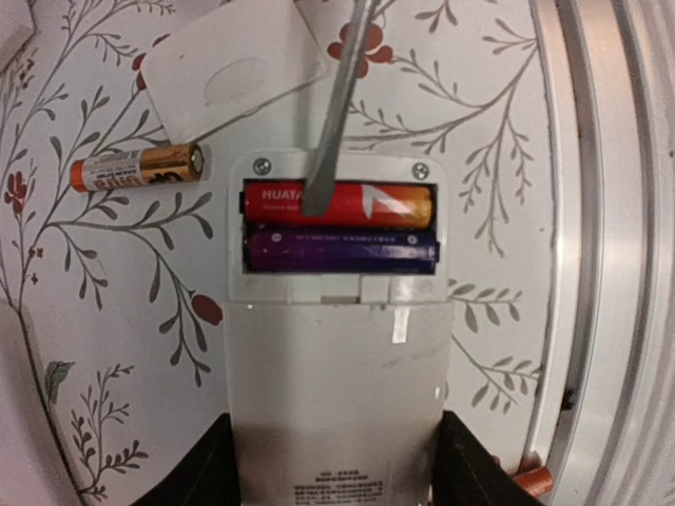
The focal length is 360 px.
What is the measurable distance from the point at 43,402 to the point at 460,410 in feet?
0.51

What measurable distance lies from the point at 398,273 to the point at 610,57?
0.362 ft

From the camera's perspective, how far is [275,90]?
91 millimetres

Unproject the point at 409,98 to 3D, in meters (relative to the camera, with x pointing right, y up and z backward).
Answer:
(0.021, 0.041, -0.092)

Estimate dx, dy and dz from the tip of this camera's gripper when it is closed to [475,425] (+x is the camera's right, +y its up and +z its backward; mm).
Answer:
(44, -4, -5)

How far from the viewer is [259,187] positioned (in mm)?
78

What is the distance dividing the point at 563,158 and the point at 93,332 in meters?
0.16

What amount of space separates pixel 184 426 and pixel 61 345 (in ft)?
0.18

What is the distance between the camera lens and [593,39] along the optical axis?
0.290ft

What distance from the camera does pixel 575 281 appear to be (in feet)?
0.31

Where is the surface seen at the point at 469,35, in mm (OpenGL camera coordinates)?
(41, 64, -90)

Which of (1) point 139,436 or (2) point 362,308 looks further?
(1) point 139,436

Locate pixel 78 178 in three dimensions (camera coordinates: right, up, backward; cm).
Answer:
(-7.5, 2.1, -8.6)

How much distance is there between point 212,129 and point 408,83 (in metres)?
0.06

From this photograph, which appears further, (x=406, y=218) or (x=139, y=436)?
(x=139, y=436)

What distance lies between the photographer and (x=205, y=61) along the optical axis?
0.09m

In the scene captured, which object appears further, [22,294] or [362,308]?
[22,294]

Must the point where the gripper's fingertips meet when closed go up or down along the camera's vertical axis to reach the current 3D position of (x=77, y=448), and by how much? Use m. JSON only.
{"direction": "down", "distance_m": 0.029}

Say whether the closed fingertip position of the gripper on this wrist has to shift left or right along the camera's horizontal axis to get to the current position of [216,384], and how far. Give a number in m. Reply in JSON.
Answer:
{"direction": "left", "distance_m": 0.036}

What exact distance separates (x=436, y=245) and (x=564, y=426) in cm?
8.7

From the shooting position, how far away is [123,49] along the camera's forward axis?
0.304ft

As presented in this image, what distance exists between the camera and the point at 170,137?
0.09 metres

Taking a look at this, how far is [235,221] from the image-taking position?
0.08 meters

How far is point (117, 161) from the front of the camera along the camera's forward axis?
85mm

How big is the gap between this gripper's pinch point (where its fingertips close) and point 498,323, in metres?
0.06
